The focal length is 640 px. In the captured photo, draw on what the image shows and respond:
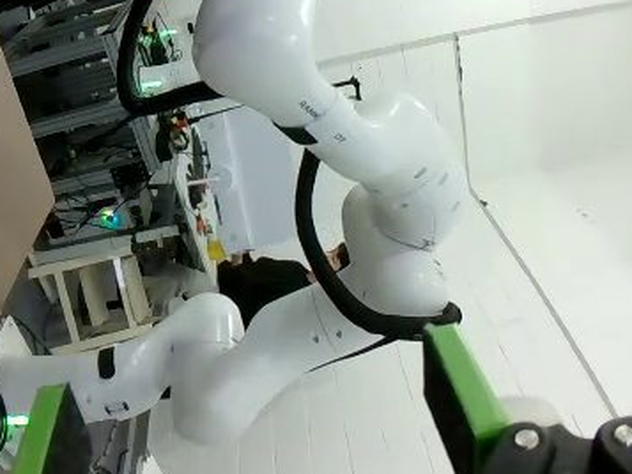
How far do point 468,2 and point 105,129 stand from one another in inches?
105.12

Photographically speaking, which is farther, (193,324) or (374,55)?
(374,55)

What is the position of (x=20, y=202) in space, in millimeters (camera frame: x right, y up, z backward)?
(-422, 45, -854)

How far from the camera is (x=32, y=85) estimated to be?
249.7cm

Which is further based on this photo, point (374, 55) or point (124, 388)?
point (374, 55)

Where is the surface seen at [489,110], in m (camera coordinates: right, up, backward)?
(1.277, 0.896, -4.515)

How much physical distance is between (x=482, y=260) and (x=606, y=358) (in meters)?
1.186

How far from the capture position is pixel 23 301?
260.1 centimetres

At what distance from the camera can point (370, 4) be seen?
3.985m

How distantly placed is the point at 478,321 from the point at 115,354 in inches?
125.00

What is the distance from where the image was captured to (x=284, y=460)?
3104mm

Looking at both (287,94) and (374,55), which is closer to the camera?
(287,94)

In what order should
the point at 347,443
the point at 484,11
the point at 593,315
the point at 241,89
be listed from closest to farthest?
the point at 241,89 < the point at 347,443 < the point at 593,315 < the point at 484,11

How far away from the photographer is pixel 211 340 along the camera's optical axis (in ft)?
2.989

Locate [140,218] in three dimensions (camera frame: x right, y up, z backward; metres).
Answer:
(-0.813, 0.082, -2.917)

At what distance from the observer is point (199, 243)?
272.2cm

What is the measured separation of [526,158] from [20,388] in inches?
176.26

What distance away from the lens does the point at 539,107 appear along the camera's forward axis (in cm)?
452.7

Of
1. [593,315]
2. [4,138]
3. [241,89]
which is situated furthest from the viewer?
[593,315]

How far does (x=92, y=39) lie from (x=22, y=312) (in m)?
1.200

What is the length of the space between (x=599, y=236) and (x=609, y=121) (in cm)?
108.7

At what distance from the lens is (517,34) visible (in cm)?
420.1

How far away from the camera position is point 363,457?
302.5cm
